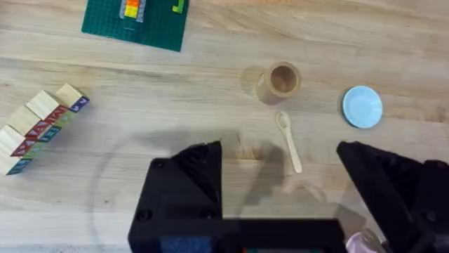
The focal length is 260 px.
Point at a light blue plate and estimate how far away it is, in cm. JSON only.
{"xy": [362, 106], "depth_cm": 47.5}
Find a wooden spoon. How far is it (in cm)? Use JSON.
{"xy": [289, 140], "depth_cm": 44.8}
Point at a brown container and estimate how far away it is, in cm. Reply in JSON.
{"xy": [282, 79], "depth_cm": 43.2}
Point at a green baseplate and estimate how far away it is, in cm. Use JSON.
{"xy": [137, 20], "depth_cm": 36.7}
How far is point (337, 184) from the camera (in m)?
0.455
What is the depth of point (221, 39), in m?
0.451
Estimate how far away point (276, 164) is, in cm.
44.3
